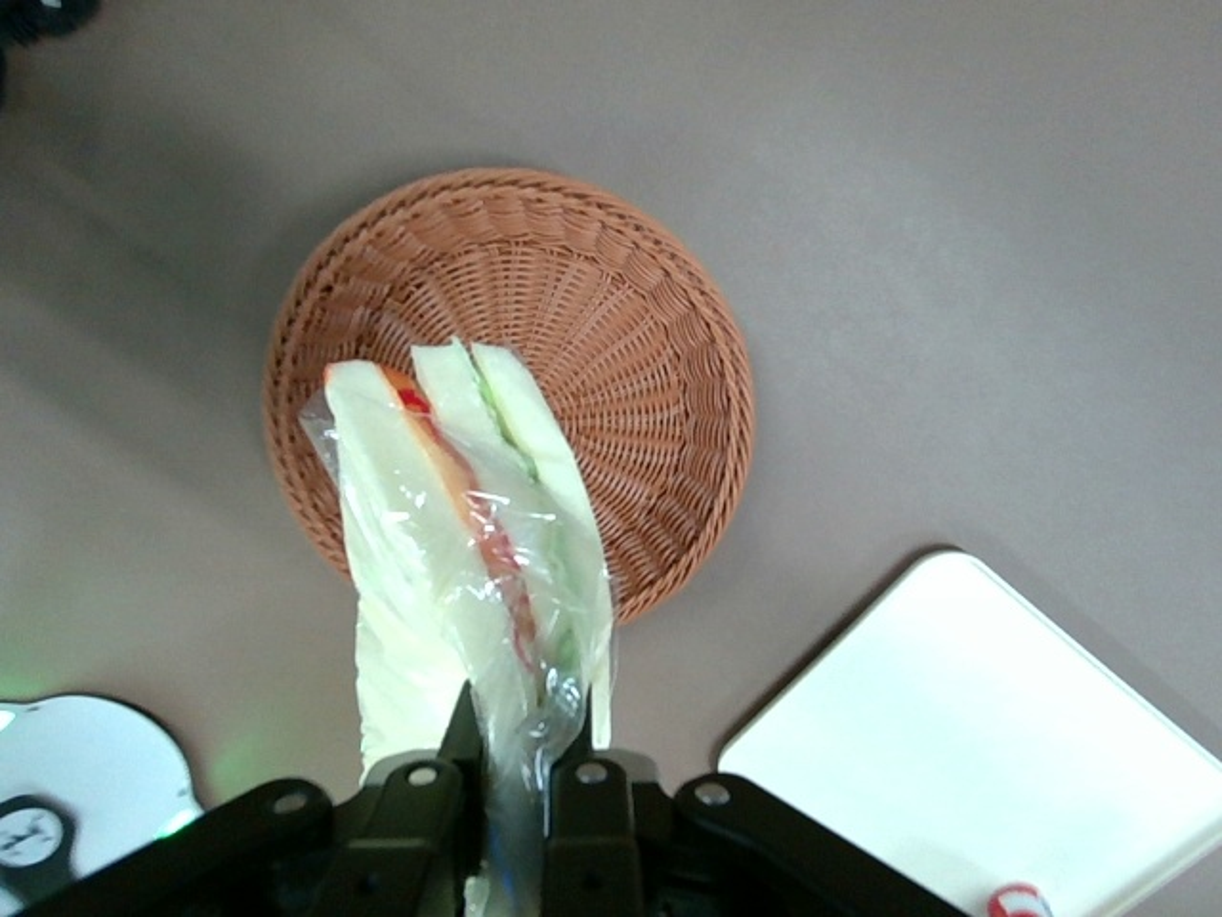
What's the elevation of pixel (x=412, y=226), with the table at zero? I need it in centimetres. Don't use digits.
four centimetres
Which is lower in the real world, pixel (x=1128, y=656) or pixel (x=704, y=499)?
pixel (x=1128, y=656)
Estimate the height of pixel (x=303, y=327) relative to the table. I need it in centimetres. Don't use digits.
five centimetres
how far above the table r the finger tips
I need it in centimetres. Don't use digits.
thirty-four centimetres
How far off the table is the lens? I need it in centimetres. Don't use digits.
forty-eight centimetres
